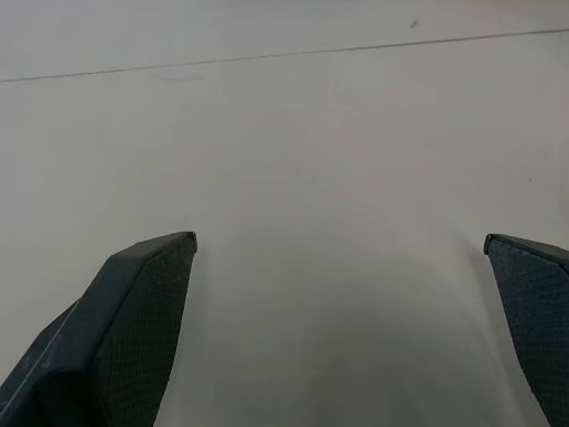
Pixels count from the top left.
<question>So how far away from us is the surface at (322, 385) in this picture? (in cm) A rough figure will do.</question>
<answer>The depth is 9 cm.</answer>
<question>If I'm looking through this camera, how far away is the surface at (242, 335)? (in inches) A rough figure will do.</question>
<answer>Looks like 4 in.</answer>
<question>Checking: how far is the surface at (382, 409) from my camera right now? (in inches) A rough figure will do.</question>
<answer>It's 4 in away.</answer>
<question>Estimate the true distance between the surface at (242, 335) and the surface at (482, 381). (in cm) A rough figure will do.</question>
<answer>I'd say 6 cm.</answer>
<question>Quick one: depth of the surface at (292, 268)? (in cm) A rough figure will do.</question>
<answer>I'd say 12 cm.</answer>
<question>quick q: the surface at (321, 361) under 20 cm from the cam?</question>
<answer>Yes.</answer>
